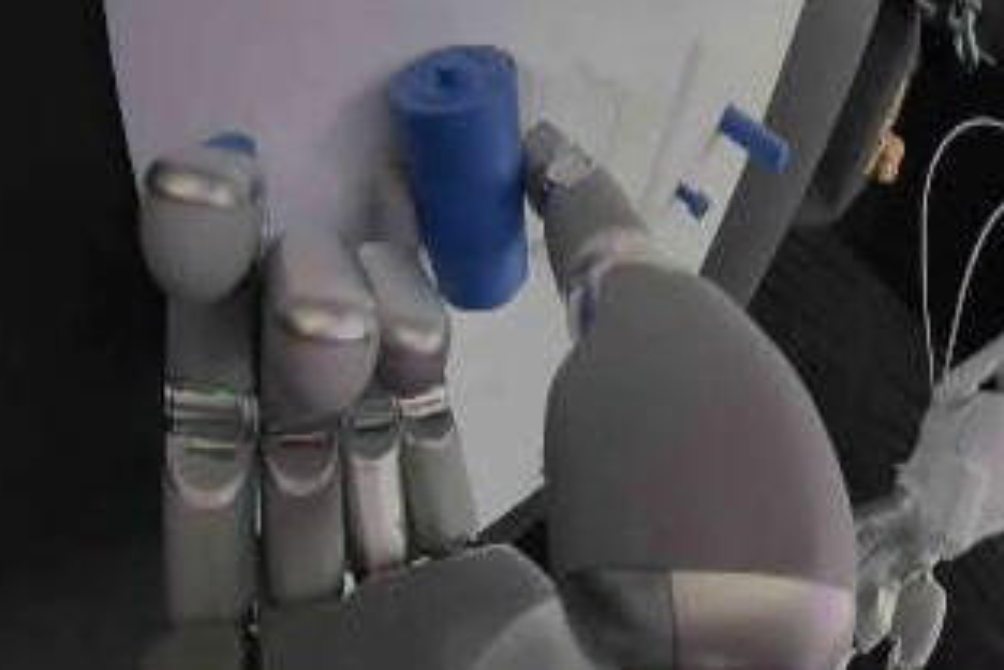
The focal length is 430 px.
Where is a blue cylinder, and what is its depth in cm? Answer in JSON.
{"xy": [458, 111], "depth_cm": 9.7}
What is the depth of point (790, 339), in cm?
140.8
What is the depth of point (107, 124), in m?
0.08
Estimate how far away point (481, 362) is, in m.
0.21
